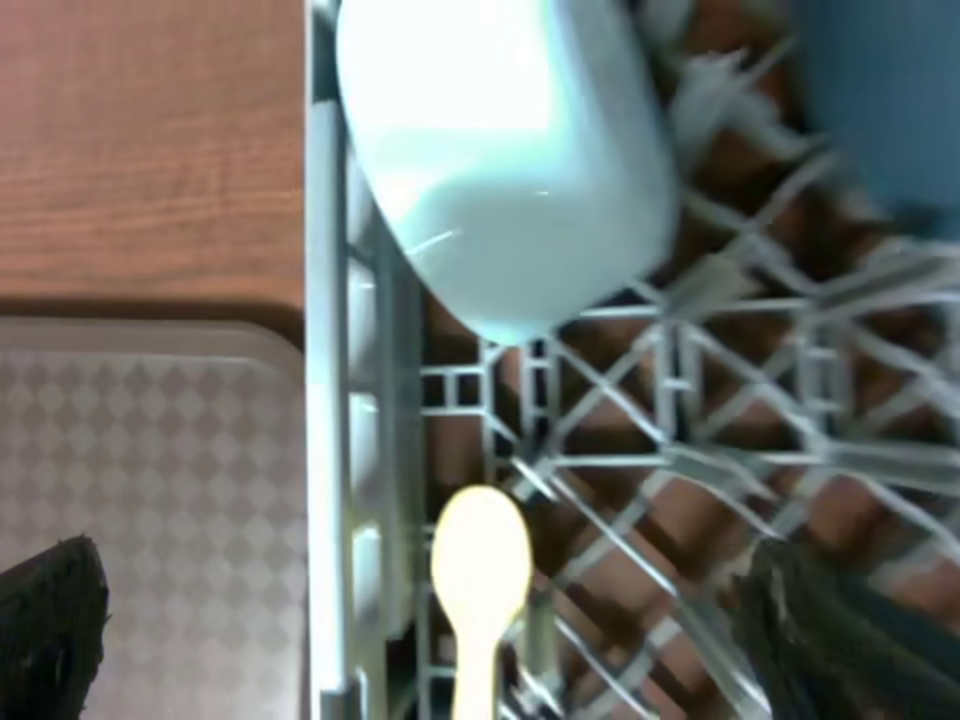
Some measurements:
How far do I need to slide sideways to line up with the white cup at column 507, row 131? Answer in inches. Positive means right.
0.8
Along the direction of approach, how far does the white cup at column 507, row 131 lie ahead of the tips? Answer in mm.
82
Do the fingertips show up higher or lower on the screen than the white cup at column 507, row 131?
lower
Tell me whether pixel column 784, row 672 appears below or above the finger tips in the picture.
below
